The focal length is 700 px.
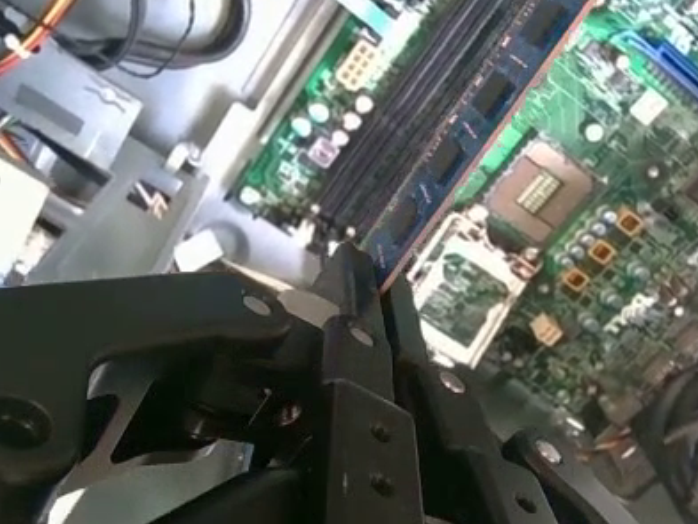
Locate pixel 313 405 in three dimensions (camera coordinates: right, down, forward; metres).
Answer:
(-0.005, 0.020, 0.097)

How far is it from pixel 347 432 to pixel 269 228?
27.2 centimetres

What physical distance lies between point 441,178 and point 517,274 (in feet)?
0.693

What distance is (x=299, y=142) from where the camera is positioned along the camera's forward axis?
32.6 centimetres

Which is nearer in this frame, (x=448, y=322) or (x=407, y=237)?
(x=407, y=237)

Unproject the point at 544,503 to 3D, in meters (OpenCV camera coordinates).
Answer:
(0.026, 0.032, 0.092)

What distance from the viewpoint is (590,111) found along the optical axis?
323mm

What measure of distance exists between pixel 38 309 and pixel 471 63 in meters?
0.257

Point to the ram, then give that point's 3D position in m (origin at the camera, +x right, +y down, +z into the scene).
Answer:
(492,111), at (0.029, -0.031, 0.146)

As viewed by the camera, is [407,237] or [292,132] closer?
[407,237]

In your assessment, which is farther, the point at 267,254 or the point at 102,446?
the point at 267,254

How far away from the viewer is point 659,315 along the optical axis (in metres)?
0.368

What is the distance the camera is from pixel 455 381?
0.125 meters

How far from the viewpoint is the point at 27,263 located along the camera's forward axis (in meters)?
0.211

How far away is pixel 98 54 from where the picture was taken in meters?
0.292

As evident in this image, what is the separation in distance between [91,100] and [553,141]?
200 millimetres

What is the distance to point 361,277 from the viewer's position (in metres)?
0.148

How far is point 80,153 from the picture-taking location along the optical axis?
0.924ft
